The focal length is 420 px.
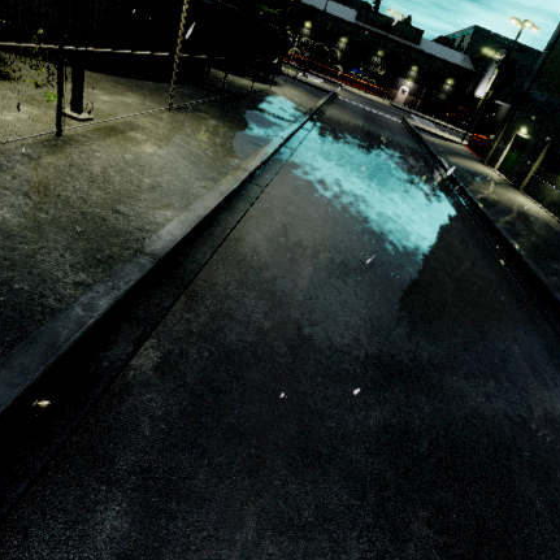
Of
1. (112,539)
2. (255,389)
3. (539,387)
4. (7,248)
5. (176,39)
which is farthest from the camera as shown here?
(176,39)

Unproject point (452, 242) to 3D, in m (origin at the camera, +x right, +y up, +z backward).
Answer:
(4.67, 0.98, -11.20)

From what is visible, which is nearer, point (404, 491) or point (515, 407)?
point (404, 491)

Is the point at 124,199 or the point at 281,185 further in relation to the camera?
the point at 281,185

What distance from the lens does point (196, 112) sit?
14046mm

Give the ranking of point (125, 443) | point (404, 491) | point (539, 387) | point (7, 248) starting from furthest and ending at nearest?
point (539, 387)
point (7, 248)
point (404, 491)
point (125, 443)

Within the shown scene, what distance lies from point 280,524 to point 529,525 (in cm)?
253

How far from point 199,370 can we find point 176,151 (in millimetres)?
7378

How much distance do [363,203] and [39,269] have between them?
8.56 m

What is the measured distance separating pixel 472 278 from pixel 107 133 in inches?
338

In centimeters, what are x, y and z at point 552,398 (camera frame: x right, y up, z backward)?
(401, -174, -590)

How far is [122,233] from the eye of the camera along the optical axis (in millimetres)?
6474

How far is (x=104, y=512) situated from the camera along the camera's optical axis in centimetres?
275

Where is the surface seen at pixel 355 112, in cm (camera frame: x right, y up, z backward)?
(596, 1295, -3341)

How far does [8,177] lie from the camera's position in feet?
20.8

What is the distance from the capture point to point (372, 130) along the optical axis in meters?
26.9

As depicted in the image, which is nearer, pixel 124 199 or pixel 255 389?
pixel 255 389

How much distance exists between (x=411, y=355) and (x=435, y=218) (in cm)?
821

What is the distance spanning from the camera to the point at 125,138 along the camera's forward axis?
9.50 m

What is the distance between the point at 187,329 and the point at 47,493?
2.19m

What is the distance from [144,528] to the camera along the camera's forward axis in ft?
8.98

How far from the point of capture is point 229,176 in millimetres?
8890

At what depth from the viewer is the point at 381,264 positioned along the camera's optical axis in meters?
8.21
